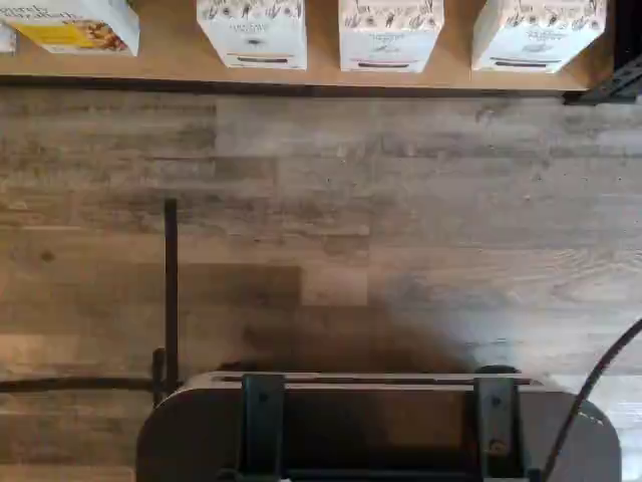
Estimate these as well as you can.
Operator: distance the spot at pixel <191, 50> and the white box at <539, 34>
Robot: 19.2 in.
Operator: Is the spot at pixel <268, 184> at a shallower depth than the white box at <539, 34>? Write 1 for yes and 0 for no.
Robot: 0
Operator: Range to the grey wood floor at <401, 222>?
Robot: 37.7 in.
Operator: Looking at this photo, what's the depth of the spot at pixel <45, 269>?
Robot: 38.3 in.
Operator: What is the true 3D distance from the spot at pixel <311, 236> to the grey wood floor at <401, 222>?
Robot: 5.7 in.
